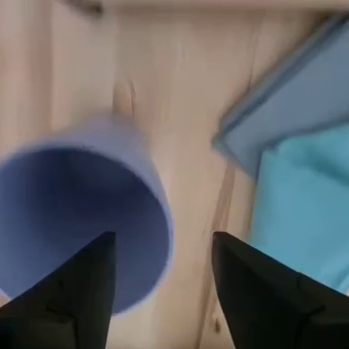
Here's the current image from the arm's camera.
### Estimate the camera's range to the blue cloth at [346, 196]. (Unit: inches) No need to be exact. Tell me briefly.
Maybe 9 in.

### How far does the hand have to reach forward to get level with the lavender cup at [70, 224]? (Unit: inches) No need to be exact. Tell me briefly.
The lavender cup at [70, 224] is 4 in ahead.

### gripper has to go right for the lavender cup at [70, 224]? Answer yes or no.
No.

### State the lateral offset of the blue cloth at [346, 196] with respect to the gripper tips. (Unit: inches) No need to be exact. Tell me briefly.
Just about 5 in right.

